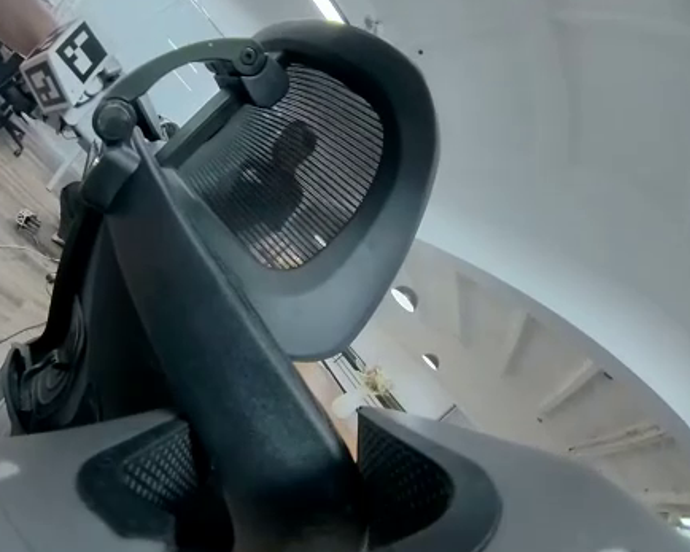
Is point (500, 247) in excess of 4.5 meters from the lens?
no
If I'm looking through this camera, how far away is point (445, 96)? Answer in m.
2.36 meters
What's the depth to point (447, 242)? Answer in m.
2.06 meters
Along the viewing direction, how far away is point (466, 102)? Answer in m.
2.27 meters
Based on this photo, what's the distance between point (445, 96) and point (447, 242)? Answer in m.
1.74 meters
